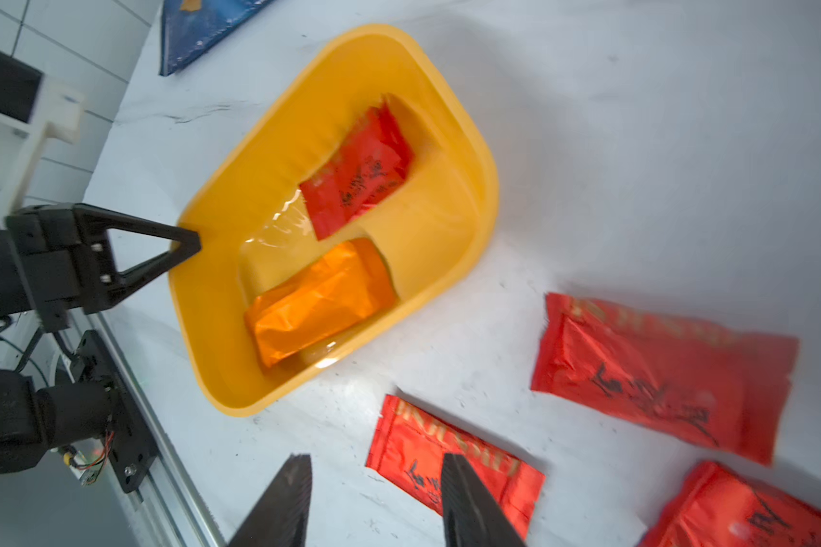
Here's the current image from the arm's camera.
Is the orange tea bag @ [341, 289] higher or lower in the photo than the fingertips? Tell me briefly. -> In the photo, the orange tea bag @ [341, 289] appears higher than the fingertips.
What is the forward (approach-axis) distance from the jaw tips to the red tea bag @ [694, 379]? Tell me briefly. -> 56 mm more.
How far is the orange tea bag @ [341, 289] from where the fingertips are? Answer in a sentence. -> I estimate 153 mm.
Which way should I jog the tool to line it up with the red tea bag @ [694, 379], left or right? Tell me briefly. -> Right.
